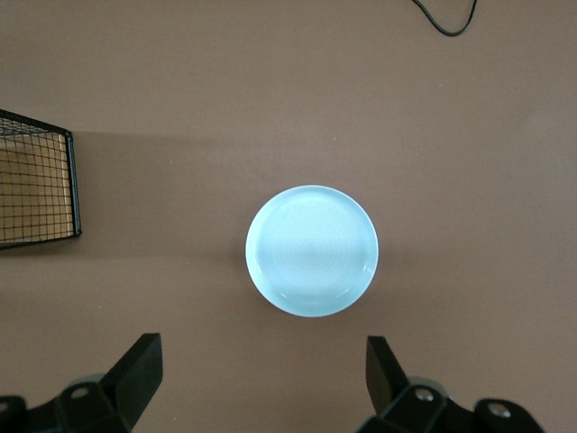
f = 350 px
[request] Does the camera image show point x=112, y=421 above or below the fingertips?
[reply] Below
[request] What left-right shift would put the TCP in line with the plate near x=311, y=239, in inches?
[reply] 1.7 in right
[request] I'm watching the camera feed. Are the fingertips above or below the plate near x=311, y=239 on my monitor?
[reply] Below
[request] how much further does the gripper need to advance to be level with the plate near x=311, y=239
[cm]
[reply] Approx. 33.7 cm
